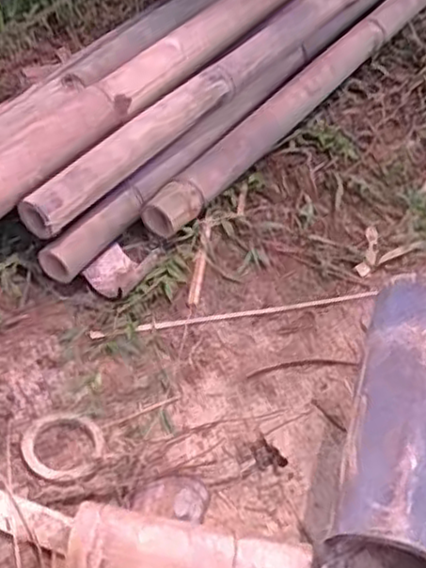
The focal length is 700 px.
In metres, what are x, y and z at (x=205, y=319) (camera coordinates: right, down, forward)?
(-0.010, 0.044, 0.889)

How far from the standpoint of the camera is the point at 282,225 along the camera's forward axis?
100.8cm

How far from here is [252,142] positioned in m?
1.077

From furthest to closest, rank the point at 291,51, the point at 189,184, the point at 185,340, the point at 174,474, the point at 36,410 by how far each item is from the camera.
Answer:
the point at 291,51, the point at 189,184, the point at 185,340, the point at 36,410, the point at 174,474

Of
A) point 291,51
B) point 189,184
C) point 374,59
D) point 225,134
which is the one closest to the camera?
point 189,184

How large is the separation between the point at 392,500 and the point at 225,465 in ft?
0.814

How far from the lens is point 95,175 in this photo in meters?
0.863

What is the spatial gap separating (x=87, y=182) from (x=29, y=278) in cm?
14.4

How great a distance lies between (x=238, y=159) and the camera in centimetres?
101.8

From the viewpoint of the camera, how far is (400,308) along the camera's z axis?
0.642 meters

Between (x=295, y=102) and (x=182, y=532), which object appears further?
(x=295, y=102)

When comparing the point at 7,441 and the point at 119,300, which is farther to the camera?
the point at 119,300

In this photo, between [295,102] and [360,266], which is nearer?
[360,266]

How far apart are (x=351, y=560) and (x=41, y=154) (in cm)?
57.9

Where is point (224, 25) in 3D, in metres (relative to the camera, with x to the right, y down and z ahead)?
(0.019, -0.431, 1.156)

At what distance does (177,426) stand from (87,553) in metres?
0.214

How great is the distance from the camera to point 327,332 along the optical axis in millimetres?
906

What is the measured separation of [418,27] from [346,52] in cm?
25.6

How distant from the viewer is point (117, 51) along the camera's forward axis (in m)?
1.084

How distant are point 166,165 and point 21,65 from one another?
430 mm

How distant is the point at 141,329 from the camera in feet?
2.804

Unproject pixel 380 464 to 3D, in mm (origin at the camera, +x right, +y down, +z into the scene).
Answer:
(130, 141, 560)

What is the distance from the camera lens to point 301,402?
827 mm
